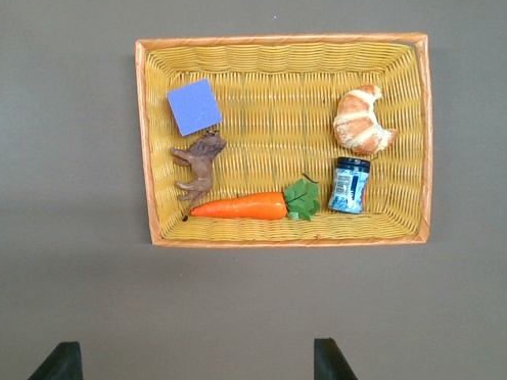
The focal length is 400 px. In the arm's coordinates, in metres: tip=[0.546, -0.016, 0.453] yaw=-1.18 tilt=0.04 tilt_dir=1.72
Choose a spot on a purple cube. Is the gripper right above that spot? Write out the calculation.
Purple cube: pixel (194, 105)
Going straight down, the gripper lands at: (226, 211)
Gap right in the image ≈ -0.040 m
Gap up in the image ≈ 0.149 m
Image right, in the arm's axes = (cos(yaw), sin(yaw)) = (cos(-1.18), sin(-1.18)) = (0.381, -0.925)
Image up, in the arm's axes = (-sin(yaw), cos(yaw)) = (0.925, 0.381)
Move = gap right · image right + gap up · image up = -0.040 · (0.381, -0.925) + 0.149 · (0.925, 0.381) = (0.123, 0.094) m
Target = tip + move = (0.546, -0.016) + (0.123, 0.094) = (0.669, 0.078) m
Length of the move = √(0.123² + 0.094²) = 0.155 m
Lined up (within 0.02 m)? 0.155 ≥ 0.02, so no
